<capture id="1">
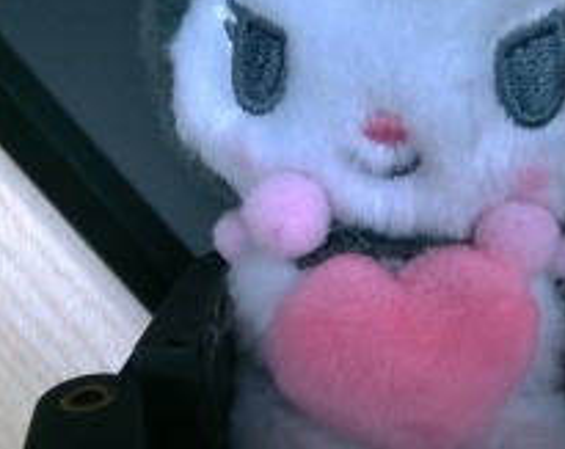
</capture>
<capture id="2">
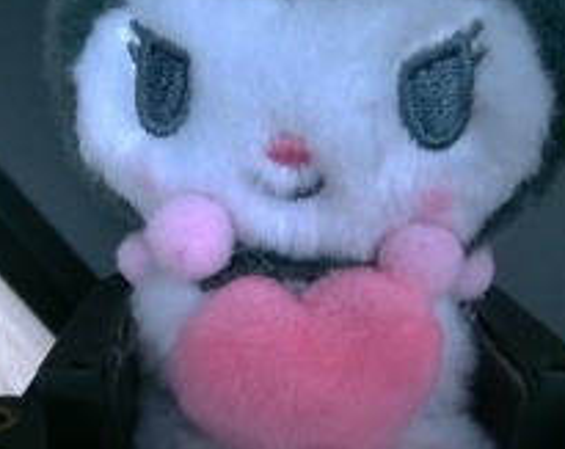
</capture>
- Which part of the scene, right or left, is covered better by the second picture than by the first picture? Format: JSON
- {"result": "right"}
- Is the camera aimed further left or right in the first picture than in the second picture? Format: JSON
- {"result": "left"}
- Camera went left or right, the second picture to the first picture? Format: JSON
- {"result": "left"}
